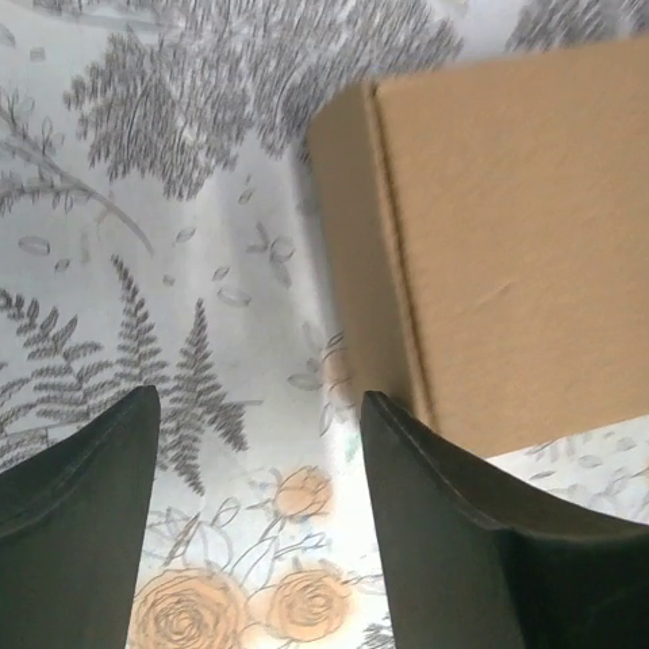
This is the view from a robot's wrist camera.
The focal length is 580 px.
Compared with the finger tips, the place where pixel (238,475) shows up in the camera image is lower.
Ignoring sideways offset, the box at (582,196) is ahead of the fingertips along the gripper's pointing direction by 1.2 in.
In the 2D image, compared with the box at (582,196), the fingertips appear lower.
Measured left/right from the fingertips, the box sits 3.0 in to the right.
